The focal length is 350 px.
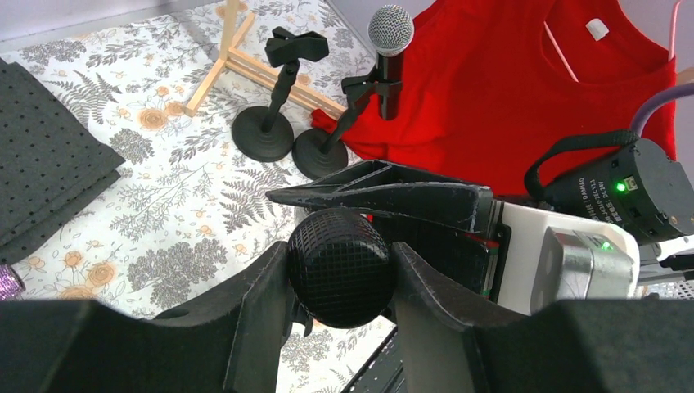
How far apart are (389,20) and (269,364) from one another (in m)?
0.373

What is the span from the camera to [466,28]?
56.8cm

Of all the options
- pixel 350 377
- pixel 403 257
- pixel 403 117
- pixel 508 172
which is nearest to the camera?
pixel 403 257

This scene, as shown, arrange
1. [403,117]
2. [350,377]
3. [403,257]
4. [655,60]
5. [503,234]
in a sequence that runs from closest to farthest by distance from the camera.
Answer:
[403,257] < [503,234] < [655,60] < [350,377] < [403,117]

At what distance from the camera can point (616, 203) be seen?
7.30 inches

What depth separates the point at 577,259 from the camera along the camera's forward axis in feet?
0.417

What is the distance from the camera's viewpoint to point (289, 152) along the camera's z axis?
647 millimetres

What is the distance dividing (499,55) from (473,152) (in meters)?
0.176

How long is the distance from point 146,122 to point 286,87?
24.0 centimetres

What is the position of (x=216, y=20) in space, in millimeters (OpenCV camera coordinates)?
(-260, -353, 687)

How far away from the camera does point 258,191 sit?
1.954ft

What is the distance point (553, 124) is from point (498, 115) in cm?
9.0

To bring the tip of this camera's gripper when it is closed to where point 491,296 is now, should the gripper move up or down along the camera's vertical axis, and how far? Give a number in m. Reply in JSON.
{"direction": "down", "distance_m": 0.030}

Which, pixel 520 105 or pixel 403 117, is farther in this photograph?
pixel 403 117

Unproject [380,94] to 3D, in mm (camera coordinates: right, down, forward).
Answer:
(46, -151, 501)

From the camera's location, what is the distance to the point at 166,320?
67 millimetres

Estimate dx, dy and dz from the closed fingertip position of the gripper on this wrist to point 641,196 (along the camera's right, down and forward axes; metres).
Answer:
(0.150, -0.021, 0.026)

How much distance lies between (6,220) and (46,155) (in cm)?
9.7

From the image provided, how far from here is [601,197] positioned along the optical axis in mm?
192

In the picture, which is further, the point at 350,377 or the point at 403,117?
the point at 403,117

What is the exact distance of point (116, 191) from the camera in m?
0.503

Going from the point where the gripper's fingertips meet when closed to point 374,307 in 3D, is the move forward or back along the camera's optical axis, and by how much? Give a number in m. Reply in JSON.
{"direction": "back", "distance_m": 0.018}

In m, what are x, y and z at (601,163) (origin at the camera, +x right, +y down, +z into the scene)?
(0.144, -0.021, 0.198)

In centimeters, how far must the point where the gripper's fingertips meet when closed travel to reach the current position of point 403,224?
8.3

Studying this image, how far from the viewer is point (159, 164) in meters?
0.543

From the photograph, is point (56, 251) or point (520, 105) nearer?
point (56, 251)

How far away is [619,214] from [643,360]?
0.639ft
